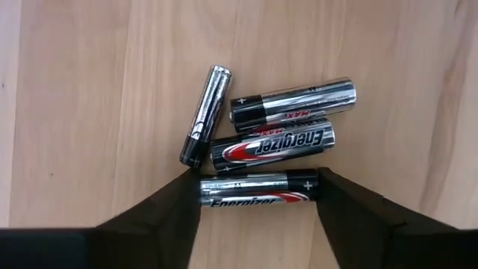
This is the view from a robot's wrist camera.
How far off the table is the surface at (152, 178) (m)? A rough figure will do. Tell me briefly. It's 0.00 metres up.
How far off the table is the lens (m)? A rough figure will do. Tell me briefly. It's 0.10 metres up.
